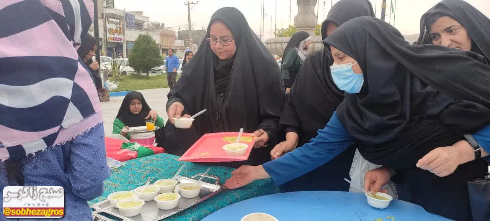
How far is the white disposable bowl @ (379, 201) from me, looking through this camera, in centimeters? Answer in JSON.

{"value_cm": 164.0}

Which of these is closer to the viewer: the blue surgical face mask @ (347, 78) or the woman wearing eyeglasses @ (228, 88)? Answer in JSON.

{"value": "blue surgical face mask"}

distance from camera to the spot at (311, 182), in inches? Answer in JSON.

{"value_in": 84.8}

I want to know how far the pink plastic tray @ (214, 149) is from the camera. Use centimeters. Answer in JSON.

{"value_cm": 205.9}

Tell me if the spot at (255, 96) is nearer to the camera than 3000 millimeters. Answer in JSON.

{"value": true}

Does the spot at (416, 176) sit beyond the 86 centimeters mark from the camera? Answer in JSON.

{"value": true}

